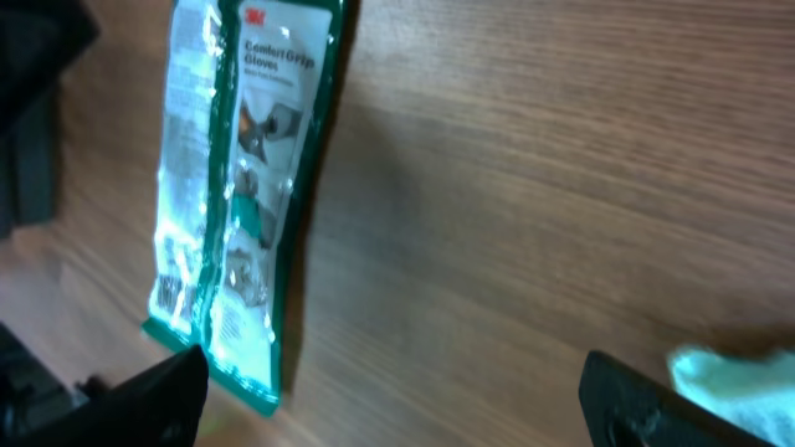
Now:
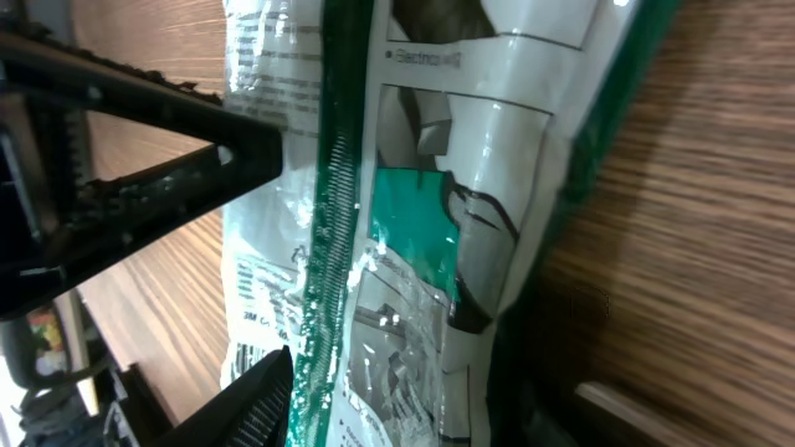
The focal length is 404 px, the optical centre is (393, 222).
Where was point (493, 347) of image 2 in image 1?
moved
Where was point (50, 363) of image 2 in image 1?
out of view
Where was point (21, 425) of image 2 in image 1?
out of view
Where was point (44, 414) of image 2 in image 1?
out of view
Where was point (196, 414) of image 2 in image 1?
on the gripper
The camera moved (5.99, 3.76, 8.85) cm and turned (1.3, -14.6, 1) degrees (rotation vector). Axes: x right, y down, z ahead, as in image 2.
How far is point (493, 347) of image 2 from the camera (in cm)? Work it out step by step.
In image 1: it moved, so can't triangulate
Depth by eye ≈ 8.2 cm
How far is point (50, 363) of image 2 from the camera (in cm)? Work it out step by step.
In image 1: out of view, so can't triangulate
Depth by eye ≈ 153.4 cm
